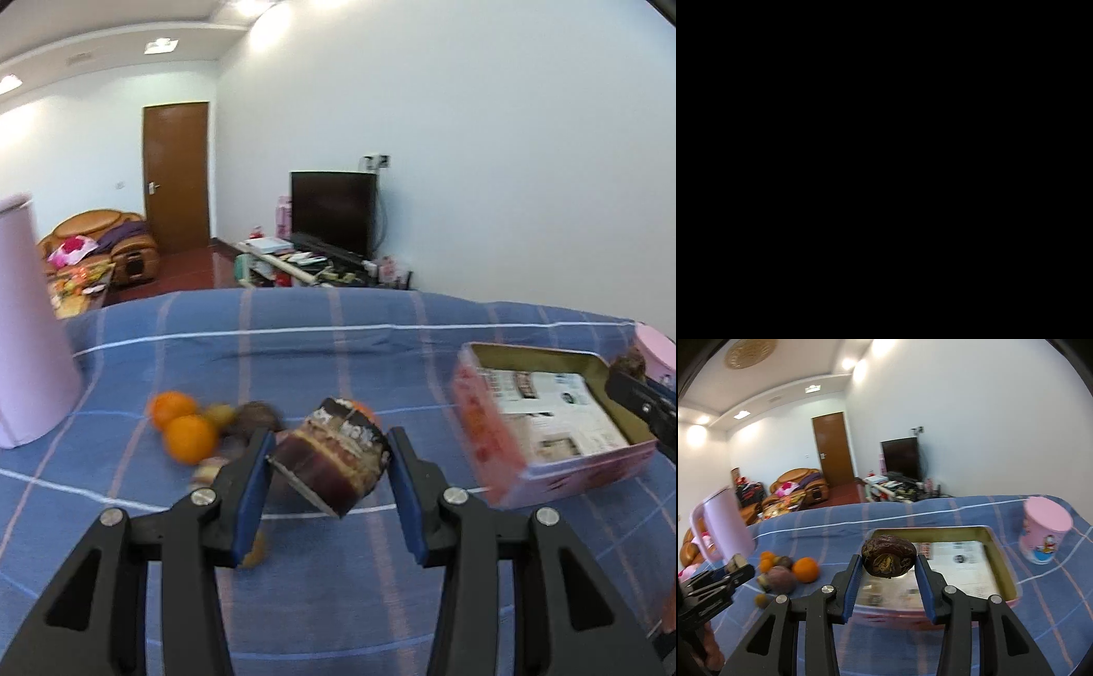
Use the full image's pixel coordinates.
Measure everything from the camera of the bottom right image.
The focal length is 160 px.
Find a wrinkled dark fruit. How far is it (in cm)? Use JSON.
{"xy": [889, 555], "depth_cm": 10.9}
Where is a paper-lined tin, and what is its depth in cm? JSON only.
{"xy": [1002, 561], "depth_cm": 16.4}
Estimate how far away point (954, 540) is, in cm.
25.9
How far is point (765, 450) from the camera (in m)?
2.97
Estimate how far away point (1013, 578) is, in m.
0.13
